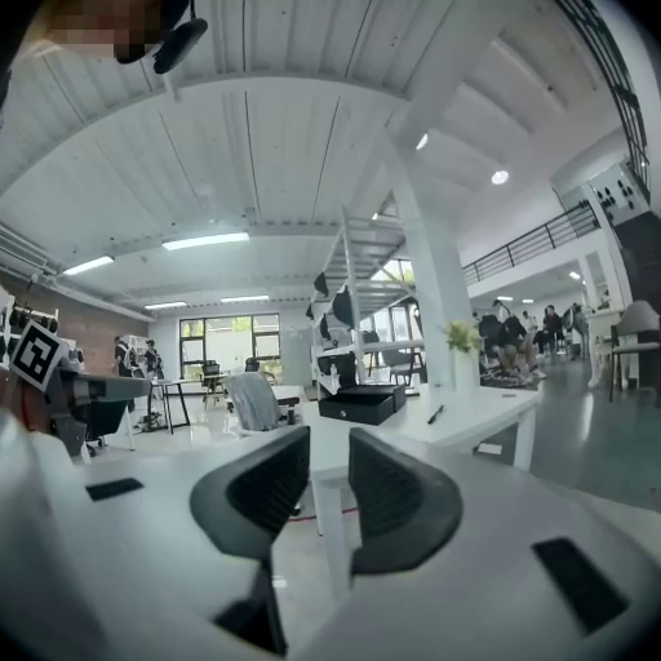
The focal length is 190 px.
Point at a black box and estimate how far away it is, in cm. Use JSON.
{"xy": [390, 398], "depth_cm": 60.8}
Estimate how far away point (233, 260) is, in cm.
336.9
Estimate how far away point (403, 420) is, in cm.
54.3
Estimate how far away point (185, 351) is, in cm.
434.3
